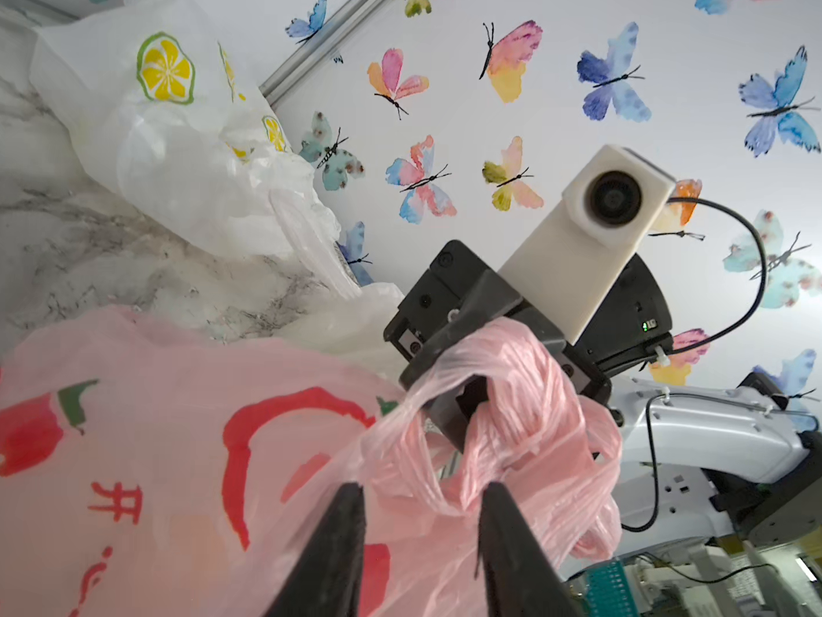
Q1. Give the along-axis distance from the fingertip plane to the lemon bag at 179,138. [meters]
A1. It's 0.320 m.

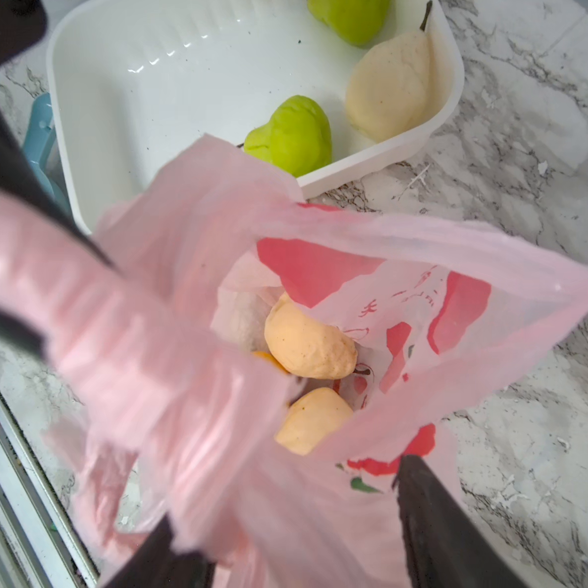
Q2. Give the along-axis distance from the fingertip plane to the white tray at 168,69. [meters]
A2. It's 0.382 m.

